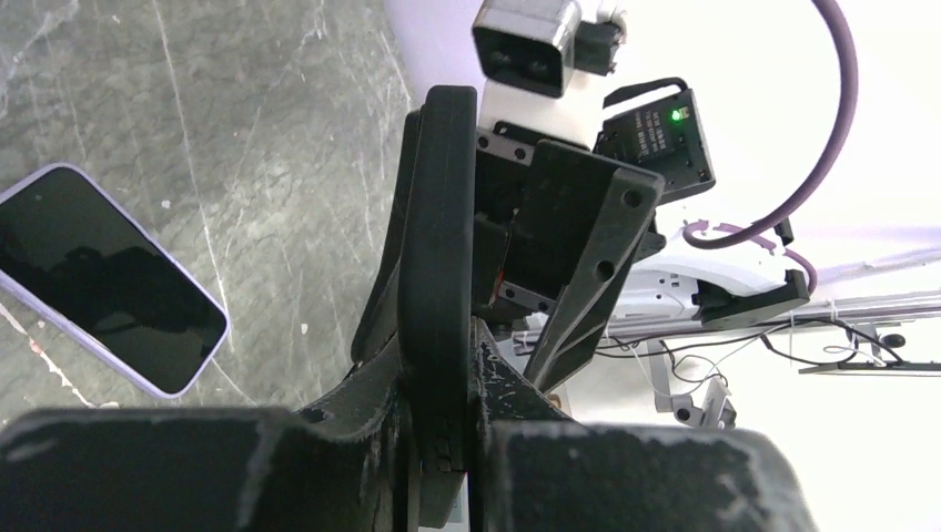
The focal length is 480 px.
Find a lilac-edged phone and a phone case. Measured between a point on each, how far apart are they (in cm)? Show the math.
Lilac-edged phone: at (87, 268), depth ≈ 27.9 cm
Phone case: at (77, 333), depth ≈ 27.0 cm
Offset in the image plane ≈ 3.7 cm
Depth offset = 27.9 − 27.0 = 0.9 cm
Total distance = √(offset in the image plane² + depth offset²) = √(3.7² + 0.9²) = 3.8 cm
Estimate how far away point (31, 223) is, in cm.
25.8
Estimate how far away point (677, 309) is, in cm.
53.3
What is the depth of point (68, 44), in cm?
30.0
